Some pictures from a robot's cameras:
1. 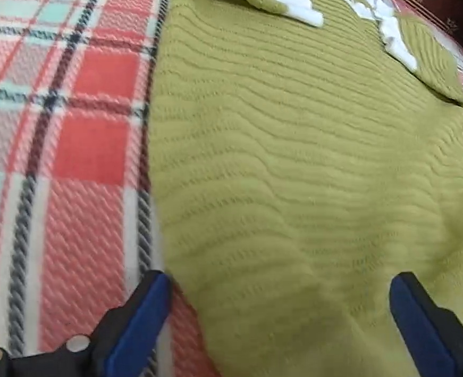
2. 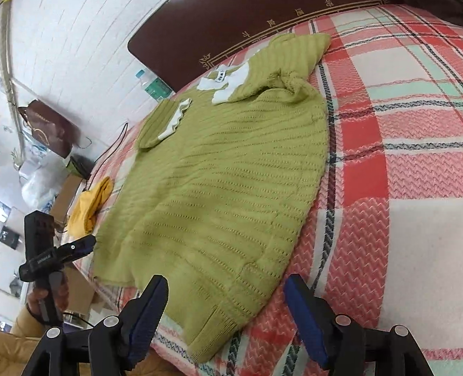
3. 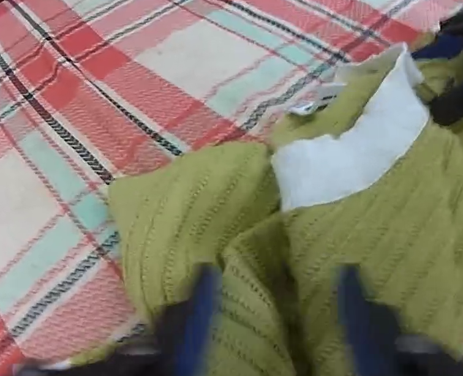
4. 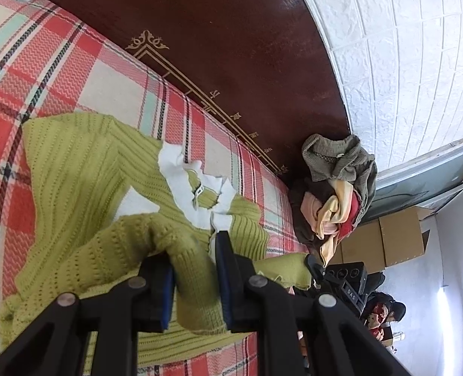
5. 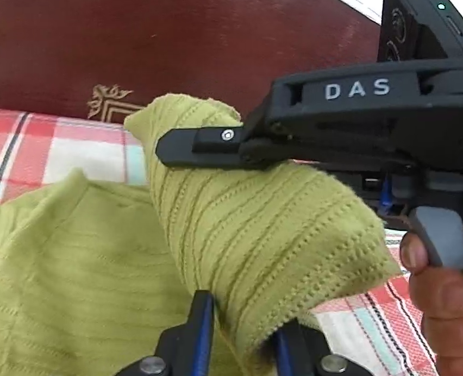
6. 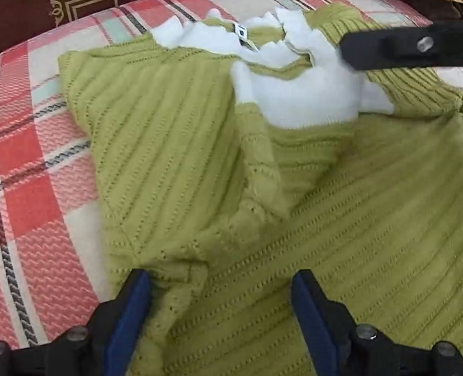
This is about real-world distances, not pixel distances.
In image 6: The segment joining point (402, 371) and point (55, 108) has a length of 9 inches.
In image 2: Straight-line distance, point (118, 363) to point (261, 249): 4 inches.
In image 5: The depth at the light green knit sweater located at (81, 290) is 7 inches.
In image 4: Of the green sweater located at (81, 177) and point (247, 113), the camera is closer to the green sweater located at (81, 177).
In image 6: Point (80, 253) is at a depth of 5 inches.
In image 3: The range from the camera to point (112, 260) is 8 inches.
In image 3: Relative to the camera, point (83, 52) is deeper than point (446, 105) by 5 inches.
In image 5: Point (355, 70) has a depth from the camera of 4 inches.
